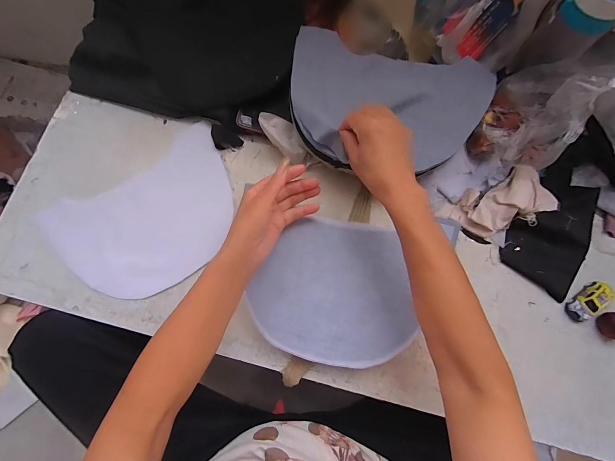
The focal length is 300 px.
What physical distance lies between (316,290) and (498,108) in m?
0.382

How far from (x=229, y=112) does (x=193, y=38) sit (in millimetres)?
144

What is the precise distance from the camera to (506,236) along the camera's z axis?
1.461 ft

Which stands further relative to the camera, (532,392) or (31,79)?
(31,79)

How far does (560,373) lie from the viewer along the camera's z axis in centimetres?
40.5

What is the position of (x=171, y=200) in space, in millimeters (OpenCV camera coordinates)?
(-206, -45, 461)

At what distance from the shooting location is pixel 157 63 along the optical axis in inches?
19.02

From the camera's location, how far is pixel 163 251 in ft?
1.475

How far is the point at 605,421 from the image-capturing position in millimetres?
391

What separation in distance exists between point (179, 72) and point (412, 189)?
16.28 inches

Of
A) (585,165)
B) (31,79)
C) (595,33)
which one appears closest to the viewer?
(595,33)

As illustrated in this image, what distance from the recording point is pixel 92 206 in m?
0.455

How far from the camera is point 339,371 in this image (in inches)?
15.88

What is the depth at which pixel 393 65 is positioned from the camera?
0.422m

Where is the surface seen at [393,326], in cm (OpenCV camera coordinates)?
(10.7, 11.9, 37.8)

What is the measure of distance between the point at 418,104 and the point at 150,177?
401 mm

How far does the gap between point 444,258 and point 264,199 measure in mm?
198

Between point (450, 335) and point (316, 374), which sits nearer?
point (450, 335)

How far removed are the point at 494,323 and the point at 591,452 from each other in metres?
0.177

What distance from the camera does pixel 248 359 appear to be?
0.406 meters

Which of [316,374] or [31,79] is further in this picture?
[31,79]

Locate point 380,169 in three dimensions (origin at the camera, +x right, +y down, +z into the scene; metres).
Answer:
(0.077, -0.064, 0.321)

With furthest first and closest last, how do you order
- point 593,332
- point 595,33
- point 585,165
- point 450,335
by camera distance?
point 585,165 > point 593,332 > point 595,33 > point 450,335
